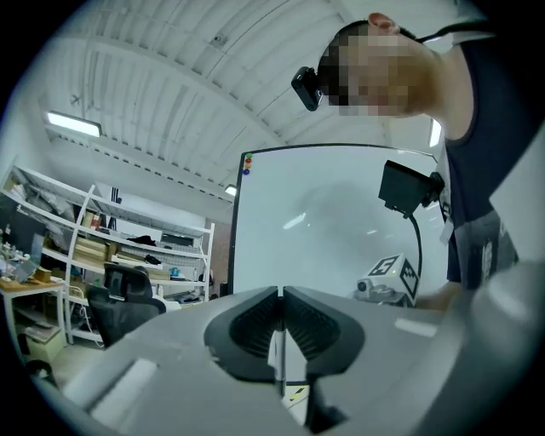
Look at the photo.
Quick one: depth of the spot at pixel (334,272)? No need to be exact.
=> 32 cm.
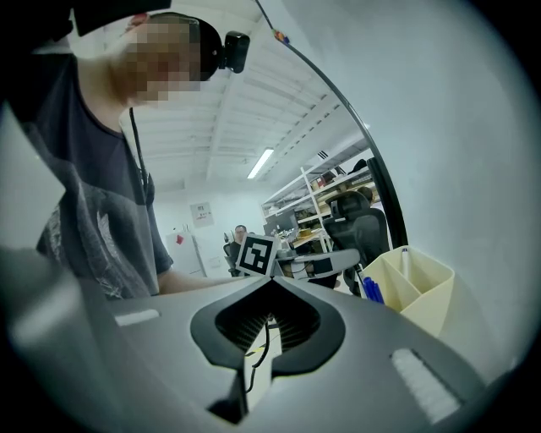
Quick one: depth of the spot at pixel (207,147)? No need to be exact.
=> 203 cm.
